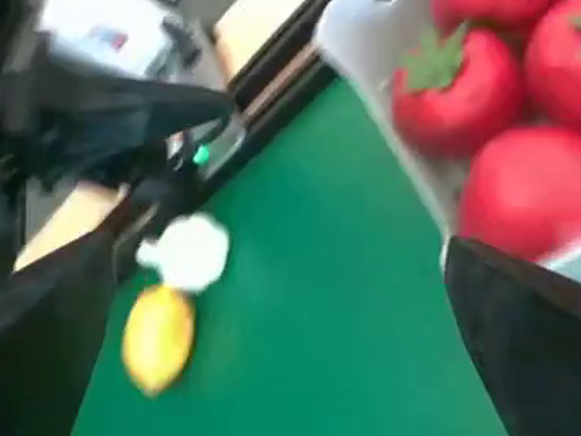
Q: Listing the yellow lemon and the round red tomato at <457, 88> by position from left to right, someone accidentally reversed the order. Which ended up last, the yellow lemon or the round red tomato at <457, 88>?
A: The yellow lemon
Q: Which would be the incorrect pick if the instruction was 'take the one on the right in this view', the yellow lemon or the round red tomato at <457, 88>?
A: The yellow lemon
Q: If a photographer sorted just the yellow lemon and the round red tomato at <457, 88> into near and far layers, would the yellow lemon go in the foreground or the background?
A: The background
Q: Would it be correct to say the yellow lemon sits farther from the lens than the round red tomato at <457, 88>?
A: Yes
Q: Treating the image as a 2D array with row 0 at the bottom, is the round red tomato at <457, 88> in a higher-numbered row than the yellow lemon?
A: Yes
